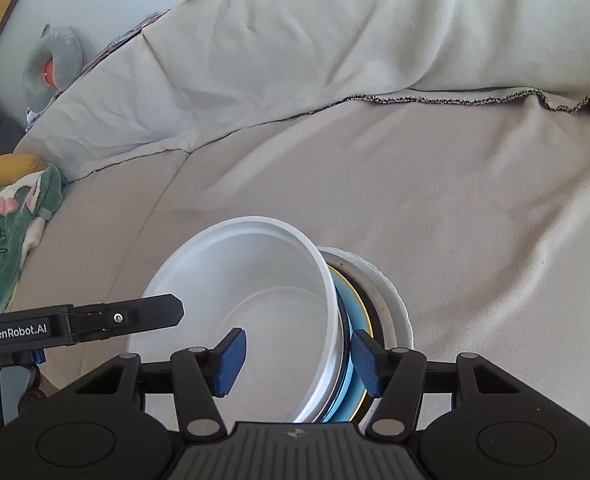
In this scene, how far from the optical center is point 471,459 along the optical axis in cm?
3.9

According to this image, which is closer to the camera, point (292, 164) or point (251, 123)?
point (292, 164)

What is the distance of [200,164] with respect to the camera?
551 mm

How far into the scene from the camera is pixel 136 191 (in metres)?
0.622

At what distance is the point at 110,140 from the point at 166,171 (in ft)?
1.053

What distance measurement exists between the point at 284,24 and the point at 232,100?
195 mm

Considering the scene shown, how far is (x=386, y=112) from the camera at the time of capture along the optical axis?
42.1 centimetres

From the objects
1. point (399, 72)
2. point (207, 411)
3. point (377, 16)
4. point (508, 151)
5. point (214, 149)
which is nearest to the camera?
point (207, 411)

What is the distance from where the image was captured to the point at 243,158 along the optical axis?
45.7 cm

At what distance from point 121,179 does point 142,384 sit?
769 millimetres

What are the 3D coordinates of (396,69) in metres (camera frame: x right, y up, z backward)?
(0.156, 0.267, -0.418)

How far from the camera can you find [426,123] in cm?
37.5

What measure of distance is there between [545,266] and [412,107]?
11.61 inches

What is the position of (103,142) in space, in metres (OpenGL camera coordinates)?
(-0.560, 0.296, -0.768)

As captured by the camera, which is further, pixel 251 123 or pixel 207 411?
pixel 251 123

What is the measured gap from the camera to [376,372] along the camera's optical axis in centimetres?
9.0

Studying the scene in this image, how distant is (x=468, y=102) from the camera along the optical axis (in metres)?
0.375
